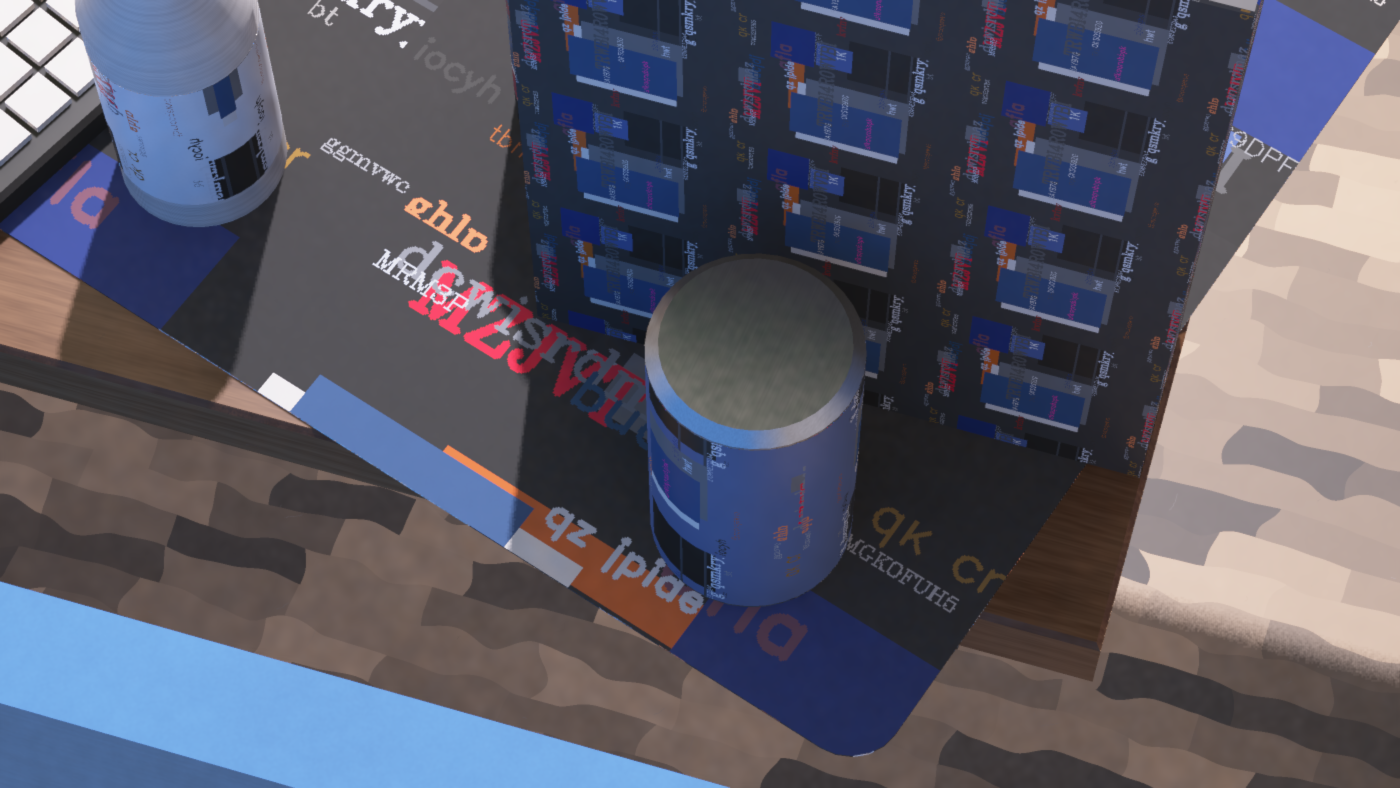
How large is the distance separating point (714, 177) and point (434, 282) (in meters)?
0.157

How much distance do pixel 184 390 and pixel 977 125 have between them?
315 mm

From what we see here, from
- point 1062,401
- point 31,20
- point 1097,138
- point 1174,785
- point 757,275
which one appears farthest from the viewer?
point 1174,785

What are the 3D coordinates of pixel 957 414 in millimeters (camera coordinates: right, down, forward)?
(85, 7, 1128)

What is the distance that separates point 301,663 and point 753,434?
900 millimetres

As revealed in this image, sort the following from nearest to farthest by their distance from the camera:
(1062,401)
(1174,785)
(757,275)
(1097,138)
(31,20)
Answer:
(1097,138), (757,275), (1062,401), (31,20), (1174,785)

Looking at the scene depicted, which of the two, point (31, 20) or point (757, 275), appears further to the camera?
point (31, 20)

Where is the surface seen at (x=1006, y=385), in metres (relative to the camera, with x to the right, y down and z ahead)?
(0.099, -0.003, 1.101)

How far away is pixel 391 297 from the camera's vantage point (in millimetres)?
1161

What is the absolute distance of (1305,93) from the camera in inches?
47.17

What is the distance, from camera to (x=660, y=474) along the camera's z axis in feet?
3.464

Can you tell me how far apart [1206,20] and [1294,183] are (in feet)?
3.689

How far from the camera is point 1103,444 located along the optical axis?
1.116 meters

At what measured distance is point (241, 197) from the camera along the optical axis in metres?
1.166

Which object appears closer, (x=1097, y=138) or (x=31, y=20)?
(x=1097, y=138)

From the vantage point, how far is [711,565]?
1.081 metres

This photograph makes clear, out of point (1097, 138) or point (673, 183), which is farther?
point (673, 183)

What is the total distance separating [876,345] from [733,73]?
14.7 cm

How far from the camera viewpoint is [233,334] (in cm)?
115.5

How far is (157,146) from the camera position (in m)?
1.129

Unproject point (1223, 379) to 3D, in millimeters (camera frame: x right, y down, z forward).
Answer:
(297, -8, 1939)

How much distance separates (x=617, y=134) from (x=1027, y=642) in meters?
0.221

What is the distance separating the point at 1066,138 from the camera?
0.964 metres
